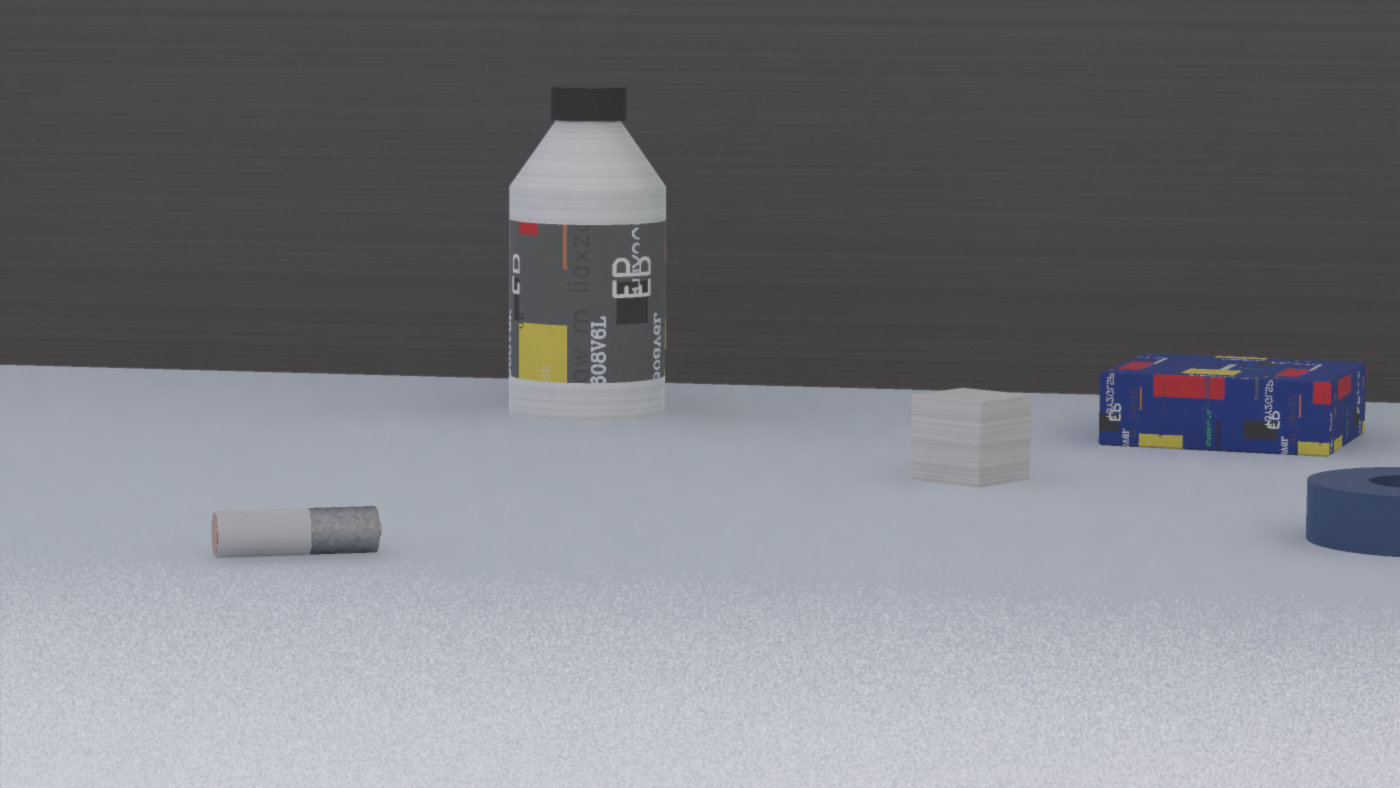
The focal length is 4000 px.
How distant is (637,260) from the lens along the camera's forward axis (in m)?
1.560

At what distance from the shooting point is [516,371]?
1574 millimetres

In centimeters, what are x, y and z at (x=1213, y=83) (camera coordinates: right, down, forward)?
(22.9, -13.8, 178.2)

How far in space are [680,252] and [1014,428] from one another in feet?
1.490

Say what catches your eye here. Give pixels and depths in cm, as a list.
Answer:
- bottle (587, 268): 155.3 cm
- box (1233, 404): 148.3 cm

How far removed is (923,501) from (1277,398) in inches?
7.46

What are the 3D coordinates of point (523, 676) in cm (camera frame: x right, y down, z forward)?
(-4.5, 7.3, 103.2)

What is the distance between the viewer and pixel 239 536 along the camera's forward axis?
1.214 meters

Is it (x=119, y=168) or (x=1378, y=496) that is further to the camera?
(x=119, y=168)

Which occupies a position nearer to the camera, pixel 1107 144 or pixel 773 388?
pixel 773 388

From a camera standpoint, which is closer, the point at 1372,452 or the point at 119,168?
the point at 1372,452

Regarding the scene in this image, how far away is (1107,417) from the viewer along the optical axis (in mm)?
1499

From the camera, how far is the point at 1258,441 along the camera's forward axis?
148.1 cm

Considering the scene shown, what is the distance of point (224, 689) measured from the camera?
1.011 meters

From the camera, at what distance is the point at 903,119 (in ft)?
5.926

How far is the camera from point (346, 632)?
1.093 meters

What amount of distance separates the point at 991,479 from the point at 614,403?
219 millimetres

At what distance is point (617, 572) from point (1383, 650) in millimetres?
241
